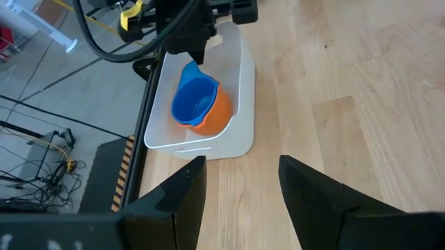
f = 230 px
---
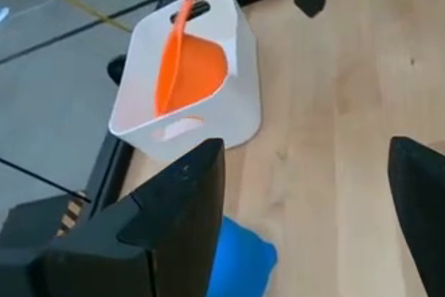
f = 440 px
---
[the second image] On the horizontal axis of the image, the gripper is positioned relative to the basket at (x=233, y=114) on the right.
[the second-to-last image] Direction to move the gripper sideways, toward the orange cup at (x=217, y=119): left.
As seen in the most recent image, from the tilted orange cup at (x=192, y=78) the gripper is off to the right.
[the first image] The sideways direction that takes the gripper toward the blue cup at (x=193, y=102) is left.
